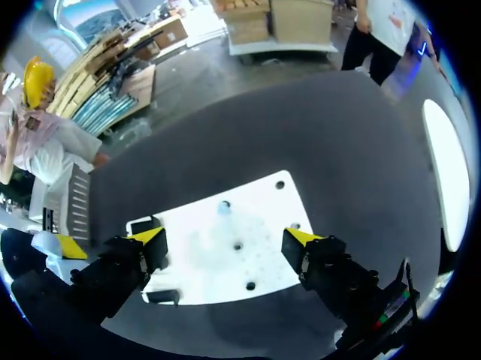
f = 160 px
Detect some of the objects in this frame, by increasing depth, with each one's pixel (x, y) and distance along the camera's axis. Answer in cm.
- white board with holes: [225, 247], 20.0 cm
- white platform cart: [245, 52], 116.8 cm
- wooden plank: [140, 85], 155.4 cm
- cardboard box: [149, 52], 175.1 cm

